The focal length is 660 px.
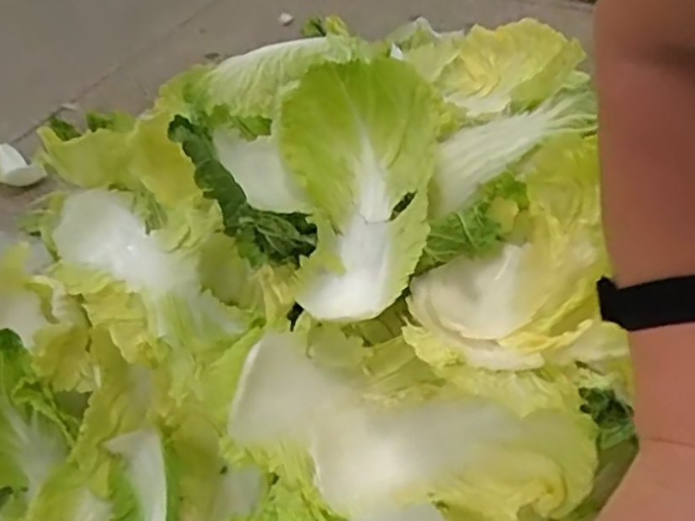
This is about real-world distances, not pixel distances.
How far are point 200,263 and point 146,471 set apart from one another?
8.84 inches

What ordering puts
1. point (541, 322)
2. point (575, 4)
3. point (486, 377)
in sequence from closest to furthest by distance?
point (486, 377) < point (541, 322) < point (575, 4)

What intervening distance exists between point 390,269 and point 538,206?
0.544ft

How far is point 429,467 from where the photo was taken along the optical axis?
0.571 meters

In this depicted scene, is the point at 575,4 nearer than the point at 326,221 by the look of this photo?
No

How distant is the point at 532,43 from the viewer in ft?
2.609

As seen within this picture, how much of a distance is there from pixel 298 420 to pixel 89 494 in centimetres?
26.0

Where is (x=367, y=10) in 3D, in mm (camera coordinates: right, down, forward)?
(42, -521, 1380)

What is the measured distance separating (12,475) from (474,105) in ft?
2.118

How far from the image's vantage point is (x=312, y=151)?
2.188ft

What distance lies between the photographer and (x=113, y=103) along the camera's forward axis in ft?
4.739

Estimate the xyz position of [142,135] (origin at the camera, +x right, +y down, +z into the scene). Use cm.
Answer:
(-21.9, -13.4, 71.2)

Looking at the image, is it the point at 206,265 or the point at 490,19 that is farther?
the point at 490,19

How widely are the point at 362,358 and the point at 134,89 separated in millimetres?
1084

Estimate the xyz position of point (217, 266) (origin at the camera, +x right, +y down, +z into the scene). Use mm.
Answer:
(-135, 6, 689)

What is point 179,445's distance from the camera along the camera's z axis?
702 millimetres

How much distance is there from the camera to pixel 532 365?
0.522 meters

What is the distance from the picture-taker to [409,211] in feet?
1.981

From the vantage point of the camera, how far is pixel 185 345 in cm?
64.2

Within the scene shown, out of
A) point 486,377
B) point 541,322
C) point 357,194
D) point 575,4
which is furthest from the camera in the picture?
point 575,4

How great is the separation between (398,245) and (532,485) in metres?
0.232

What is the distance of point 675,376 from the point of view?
30.1 cm

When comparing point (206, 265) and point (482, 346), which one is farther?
point (206, 265)
